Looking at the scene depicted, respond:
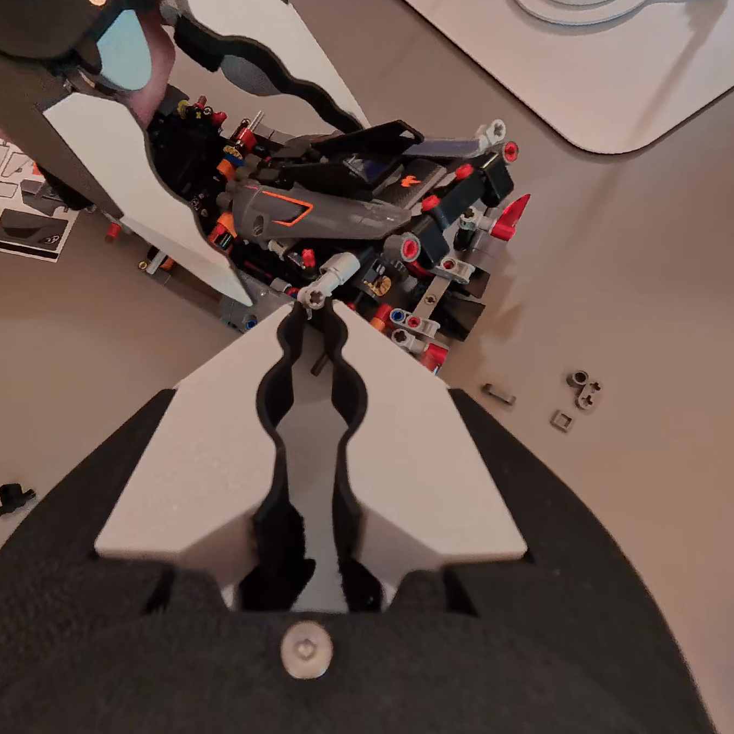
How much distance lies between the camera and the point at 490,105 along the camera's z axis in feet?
0.880

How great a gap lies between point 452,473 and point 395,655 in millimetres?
33

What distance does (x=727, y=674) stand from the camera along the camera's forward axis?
0.200 metres

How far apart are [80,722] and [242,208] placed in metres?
0.178

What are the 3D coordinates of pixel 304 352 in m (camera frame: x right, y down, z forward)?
(-0.037, -0.008, 0.241)

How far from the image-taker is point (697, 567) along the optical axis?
209 mm

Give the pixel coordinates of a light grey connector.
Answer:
[322,290]

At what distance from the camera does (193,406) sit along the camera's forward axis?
0.086 m

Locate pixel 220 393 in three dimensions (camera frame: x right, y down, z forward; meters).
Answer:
(-0.032, 0.005, 0.090)

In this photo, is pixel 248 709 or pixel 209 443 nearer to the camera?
pixel 248 709

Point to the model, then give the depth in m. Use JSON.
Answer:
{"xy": [326, 207], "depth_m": 0.159}

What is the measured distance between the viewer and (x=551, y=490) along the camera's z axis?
0.079m

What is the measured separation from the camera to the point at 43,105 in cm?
13.2

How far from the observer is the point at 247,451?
78 mm

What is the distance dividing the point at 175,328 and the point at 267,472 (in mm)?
205

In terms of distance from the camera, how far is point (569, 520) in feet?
0.243

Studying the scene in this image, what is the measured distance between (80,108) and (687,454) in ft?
0.934
